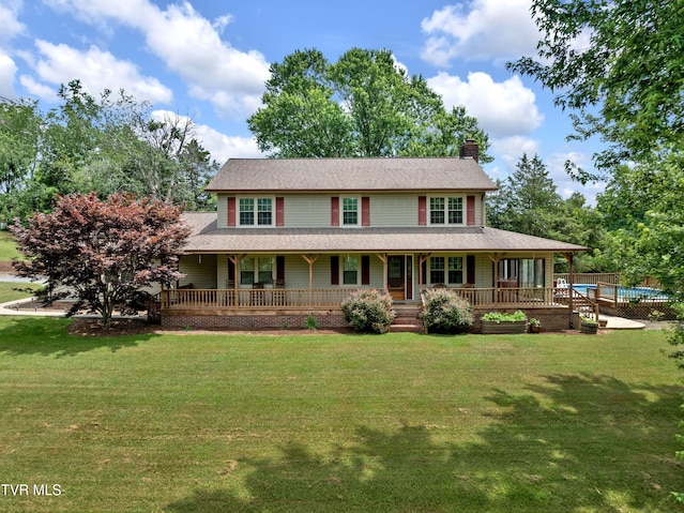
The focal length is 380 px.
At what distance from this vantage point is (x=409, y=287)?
57.4 feet

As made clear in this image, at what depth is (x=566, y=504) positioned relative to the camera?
4.88 meters

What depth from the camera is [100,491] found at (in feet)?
16.9

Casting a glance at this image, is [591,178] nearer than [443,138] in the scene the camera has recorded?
Yes

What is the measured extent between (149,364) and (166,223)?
5972mm

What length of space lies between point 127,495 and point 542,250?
50.7ft

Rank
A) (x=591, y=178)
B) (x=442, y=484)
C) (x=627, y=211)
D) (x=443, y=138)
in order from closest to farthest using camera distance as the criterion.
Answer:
(x=442, y=484)
(x=627, y=211)
(x=591, y=178)
(x=443, y=138)

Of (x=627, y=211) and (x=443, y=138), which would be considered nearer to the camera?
(x=627, y=211)

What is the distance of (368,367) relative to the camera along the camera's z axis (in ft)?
33.6

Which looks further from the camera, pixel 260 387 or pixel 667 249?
pixel 260 387

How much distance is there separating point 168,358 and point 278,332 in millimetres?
4335

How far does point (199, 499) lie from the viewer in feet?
16.2

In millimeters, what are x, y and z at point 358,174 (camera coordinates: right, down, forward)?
(833, -4272, 19467)

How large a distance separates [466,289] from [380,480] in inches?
429

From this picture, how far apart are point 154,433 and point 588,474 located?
705 centimetres

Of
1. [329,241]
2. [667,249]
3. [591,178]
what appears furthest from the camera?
[329,241]

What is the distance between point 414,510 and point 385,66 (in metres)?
37.6

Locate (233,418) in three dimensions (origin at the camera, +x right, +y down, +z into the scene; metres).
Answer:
(-2.10, 3.14, 7.32)

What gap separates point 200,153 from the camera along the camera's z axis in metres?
51.2

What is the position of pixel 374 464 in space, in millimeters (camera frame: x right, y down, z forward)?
(492, 3174, 5764)

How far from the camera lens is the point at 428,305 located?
1411cm

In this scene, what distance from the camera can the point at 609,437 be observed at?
6.57 m

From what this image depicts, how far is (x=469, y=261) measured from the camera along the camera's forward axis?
1730 centimetres
